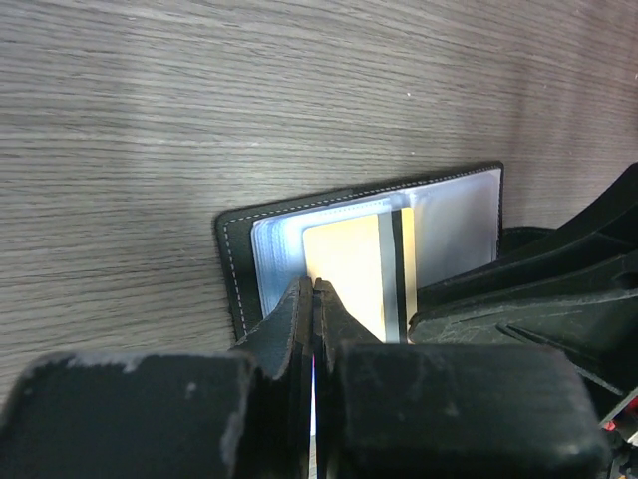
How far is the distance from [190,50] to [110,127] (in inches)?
1.39

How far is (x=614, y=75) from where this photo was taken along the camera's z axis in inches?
10.28

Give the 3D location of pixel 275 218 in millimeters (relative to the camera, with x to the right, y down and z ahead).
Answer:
(-17, -9, 146)

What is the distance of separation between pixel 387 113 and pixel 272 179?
0.200 feet

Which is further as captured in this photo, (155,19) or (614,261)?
(614,261)

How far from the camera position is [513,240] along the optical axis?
0.220 m

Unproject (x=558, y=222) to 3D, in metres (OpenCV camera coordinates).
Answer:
(0.159, -0.013, 0.258)

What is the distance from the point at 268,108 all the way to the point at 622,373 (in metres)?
0.167

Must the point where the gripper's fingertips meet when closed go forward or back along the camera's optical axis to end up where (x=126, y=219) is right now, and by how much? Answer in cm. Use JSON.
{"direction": "back", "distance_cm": 2.6}

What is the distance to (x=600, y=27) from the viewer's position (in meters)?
0.242

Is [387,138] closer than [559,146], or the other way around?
[387,138]

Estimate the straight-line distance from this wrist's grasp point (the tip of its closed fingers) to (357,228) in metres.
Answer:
0.034

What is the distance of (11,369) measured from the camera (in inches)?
4.51

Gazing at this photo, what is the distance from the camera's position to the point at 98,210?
11.9cm

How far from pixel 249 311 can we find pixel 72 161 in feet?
0.250

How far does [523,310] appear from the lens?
15.0 centimetres

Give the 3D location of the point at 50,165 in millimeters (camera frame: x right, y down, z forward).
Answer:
(-77, -22, 111)

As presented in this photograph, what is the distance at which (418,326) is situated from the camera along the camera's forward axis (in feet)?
0.543

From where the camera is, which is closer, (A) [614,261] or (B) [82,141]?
(B) [82,141]

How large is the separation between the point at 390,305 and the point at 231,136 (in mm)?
100

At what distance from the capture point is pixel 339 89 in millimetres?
155

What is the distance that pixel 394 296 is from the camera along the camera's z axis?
0.587ft

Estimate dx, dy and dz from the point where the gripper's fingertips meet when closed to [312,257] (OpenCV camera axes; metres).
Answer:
(0.000, -0.012, 0.006)

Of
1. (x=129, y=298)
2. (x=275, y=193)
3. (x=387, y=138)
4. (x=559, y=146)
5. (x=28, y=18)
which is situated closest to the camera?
(x=28, y=18)

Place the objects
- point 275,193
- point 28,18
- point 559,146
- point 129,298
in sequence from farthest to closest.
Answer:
point 559,146 > point 275,193 > point 129,298 > point 28,18

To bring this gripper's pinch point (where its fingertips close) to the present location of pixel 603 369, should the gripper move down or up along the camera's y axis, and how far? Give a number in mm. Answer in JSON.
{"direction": "down", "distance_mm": 33}

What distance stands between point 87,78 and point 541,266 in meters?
0.180
